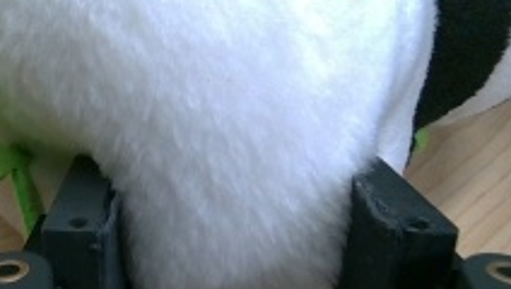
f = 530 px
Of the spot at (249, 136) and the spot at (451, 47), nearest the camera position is the spot at (249, 136).
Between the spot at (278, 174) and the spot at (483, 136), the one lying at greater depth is the spot at (483, 136).
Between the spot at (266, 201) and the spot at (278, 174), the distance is 5mm.
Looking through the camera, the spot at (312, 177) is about 87mm away.
